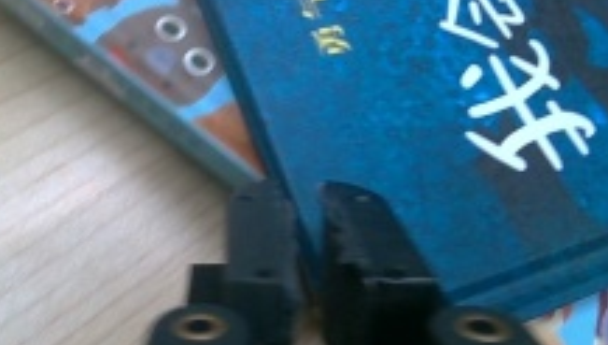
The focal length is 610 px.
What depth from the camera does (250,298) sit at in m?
0.075

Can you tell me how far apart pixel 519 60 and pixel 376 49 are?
36mm

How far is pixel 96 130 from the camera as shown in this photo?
0.450 feet

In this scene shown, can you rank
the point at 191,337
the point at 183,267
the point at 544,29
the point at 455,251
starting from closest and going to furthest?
the point at 191,337
the point at 455,251
the point at 183,267
the point at 544,29

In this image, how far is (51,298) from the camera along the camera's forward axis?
0.387ft

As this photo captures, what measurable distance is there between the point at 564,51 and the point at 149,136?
0.099 metres

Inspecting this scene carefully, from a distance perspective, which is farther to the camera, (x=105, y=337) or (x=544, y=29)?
(x=544, y=29)

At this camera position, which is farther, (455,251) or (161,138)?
(161,138)

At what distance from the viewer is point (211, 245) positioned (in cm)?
13.5

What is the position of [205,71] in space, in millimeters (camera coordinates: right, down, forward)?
(-21, -21, 129)

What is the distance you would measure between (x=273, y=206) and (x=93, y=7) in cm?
6.4

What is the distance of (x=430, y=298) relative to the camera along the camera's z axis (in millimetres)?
76

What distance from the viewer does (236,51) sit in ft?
0.391

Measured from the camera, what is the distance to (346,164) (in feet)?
0.363

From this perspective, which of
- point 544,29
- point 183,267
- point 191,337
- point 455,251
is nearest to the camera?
point 191,337

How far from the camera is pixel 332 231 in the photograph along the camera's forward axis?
0.091m

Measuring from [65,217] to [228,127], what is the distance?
0.041 m

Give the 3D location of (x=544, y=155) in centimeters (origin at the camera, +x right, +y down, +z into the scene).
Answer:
(4.9, -0.3, 13.1)

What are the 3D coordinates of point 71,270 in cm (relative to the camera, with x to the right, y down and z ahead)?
(-4.9, 2.0, 12.2)

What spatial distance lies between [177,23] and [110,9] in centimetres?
1.4

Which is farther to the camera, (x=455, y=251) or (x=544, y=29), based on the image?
(x=544, y=29)

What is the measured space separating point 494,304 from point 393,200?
0.025 meters

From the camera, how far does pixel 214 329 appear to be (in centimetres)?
7.1
